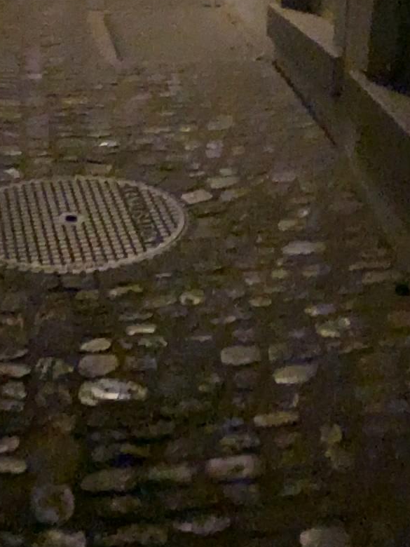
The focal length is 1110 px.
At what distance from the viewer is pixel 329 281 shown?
288 cm

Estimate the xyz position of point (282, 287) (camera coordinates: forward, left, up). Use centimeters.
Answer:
(287, -20, -3)

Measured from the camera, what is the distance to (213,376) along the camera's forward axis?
2.46 m

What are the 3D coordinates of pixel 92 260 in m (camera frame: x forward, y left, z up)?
(3.03, 0.31, 0.04)

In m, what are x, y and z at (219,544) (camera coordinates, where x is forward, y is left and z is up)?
(1.94, -0.02, -0.47)

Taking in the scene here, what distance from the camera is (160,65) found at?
4.71 meters

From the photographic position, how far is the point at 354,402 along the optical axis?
2.36 metres

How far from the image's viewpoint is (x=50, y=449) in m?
2.20

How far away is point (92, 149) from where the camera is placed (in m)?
3.82

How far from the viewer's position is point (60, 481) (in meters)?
2.11

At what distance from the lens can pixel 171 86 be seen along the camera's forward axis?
14.6 feet

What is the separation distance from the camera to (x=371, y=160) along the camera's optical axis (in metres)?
3.42
